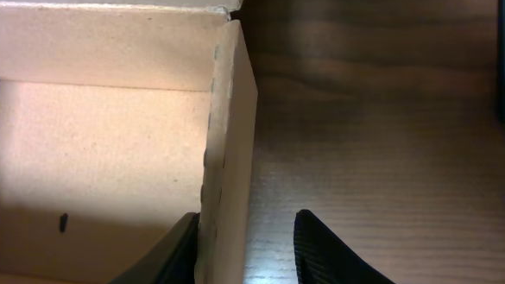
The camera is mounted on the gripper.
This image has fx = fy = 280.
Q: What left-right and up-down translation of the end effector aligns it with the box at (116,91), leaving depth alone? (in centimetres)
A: left: 8.8cm and up: 1.7cm
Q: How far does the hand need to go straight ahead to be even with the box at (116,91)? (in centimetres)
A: 10.8cm
